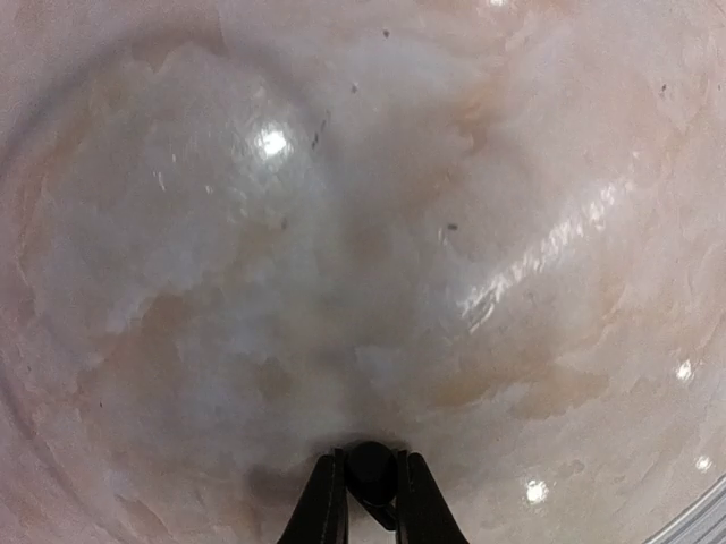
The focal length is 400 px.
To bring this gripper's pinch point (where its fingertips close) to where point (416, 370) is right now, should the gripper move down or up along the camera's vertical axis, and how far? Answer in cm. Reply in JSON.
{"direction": "up", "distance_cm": 2.9}

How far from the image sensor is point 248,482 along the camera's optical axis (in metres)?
0.096

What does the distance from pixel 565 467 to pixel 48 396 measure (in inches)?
6.14

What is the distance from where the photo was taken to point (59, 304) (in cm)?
8.4

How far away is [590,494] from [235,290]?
0.124 meters

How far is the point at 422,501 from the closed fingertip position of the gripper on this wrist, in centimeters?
2.8

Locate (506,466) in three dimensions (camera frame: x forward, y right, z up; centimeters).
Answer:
(9.7, 3.9, -5.3)

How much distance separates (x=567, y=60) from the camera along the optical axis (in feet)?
0.240

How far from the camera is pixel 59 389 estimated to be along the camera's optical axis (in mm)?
89

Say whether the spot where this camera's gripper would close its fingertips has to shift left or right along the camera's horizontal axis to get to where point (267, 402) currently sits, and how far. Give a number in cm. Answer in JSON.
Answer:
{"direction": "left", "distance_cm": 2.4}

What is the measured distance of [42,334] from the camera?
8.6cm

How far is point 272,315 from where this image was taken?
0.085 meters

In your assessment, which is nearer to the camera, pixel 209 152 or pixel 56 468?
pixel 209 152

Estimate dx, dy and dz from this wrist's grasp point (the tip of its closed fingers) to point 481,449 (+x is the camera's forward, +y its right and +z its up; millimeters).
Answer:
(1, 29, 4)

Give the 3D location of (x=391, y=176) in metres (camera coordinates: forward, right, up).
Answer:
(0.079, 0.006, 0.019)

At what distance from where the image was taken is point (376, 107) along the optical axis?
0.076 metres

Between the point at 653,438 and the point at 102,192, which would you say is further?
the point at 653,438

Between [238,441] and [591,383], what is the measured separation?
0.093m

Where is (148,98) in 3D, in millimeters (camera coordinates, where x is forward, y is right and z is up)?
(73, -47, 38)

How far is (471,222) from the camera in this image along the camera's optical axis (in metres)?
0.081

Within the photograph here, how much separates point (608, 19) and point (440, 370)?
0.095m

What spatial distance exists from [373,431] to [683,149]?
0.356 feet

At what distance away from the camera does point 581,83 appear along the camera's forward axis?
7.4cm
